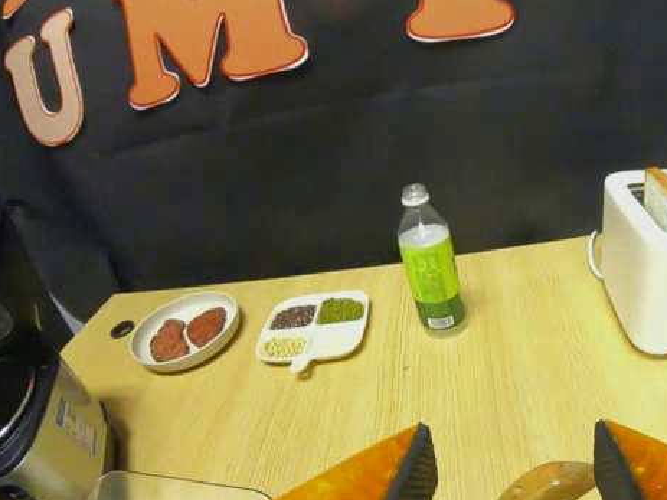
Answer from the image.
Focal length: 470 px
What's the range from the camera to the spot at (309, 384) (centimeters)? 56.5 cm
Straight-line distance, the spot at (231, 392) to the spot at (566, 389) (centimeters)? 42.2 cm
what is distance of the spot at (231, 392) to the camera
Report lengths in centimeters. 59.4 cm
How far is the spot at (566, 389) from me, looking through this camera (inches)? 16.3 in
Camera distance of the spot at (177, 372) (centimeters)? 67.8 cm
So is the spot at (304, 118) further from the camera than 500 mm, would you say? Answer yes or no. yes
